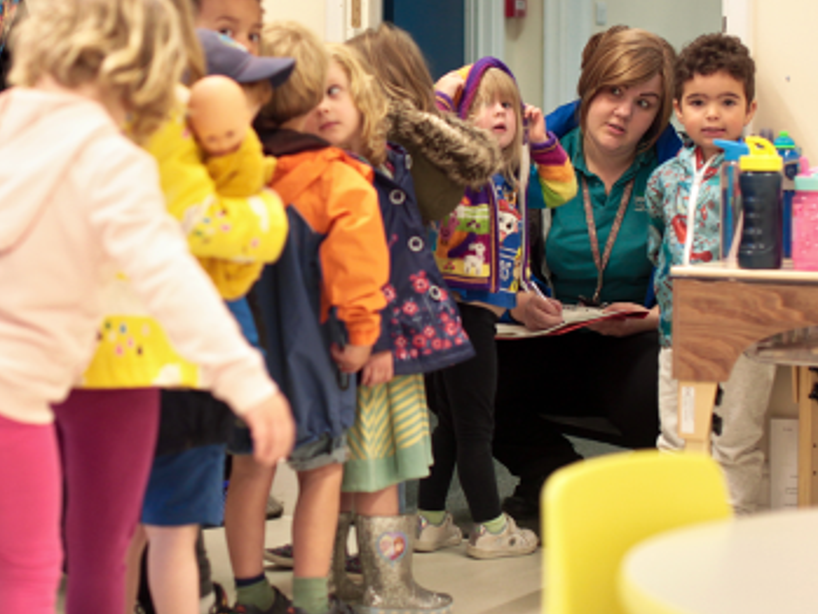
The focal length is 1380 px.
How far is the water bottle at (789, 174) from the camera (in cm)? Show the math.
Edges: (780, 131), (790, 258)
Actual span: about 24.1 cm
Apparent span = sqrt((790 - 780)^2 + (258 - 131)^2) = 127 px
Distance = focal length * actual span / apparent span = 1380 * 24.1 / 127 = 261.9 cm
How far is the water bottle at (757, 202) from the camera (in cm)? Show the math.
Edges: (761, 136), (758, 268)
Actual span: about 22.8 cm
Apparent span = sqrt((761 - 758)^2 + (268 - 136)^2) = 132 px
Distance = focal length * actual span / apparent span = 1380 * 22.8 / 132 = 238.4 cm
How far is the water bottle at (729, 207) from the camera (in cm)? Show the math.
Edges: (725, 139), (731, 261)
Actual span: about 22.2 cm
Apparent span = sqrt((731 - 725)^2 + (261 - 139)^2) = 122 px
Distance = focal length * actual span / apparent span = 1380 * 22.2 / 122 = 251.1 cm
